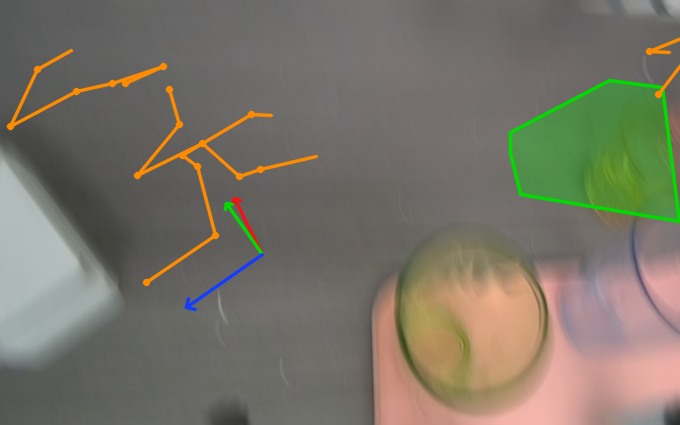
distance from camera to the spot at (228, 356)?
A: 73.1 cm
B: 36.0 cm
B: 36.0 cm
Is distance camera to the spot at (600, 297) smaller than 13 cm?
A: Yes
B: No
B: No
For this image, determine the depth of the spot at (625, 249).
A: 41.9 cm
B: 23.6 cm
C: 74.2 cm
B: 23.6 cm
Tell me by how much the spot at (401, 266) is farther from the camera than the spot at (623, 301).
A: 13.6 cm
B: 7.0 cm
A: 13.6 cm
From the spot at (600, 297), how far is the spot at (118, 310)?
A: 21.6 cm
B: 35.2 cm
B: 35.2 cm
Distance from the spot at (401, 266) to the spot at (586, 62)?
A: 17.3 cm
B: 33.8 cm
B: 33.8 cm
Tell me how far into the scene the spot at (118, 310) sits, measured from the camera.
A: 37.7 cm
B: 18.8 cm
A: 37.7 cm
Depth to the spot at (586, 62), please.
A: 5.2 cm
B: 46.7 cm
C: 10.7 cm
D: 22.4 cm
B: 46.7 cm
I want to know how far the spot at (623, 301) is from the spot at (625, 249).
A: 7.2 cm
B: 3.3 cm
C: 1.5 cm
B: 3.3 cm
